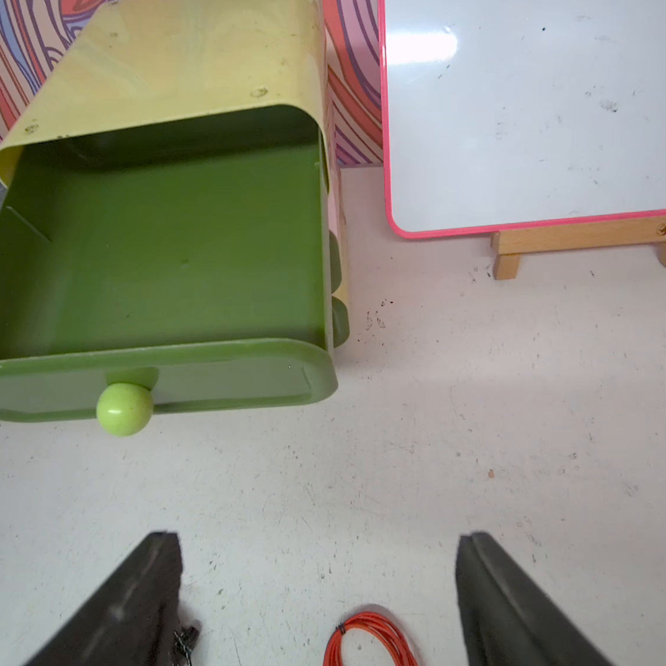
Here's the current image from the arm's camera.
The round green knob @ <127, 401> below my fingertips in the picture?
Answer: no
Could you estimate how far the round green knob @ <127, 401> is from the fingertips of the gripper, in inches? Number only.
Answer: 5.1
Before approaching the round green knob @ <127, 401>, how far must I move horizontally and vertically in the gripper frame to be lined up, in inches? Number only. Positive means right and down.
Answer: -3.7, 0.8
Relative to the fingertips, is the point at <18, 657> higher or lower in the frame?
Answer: lower
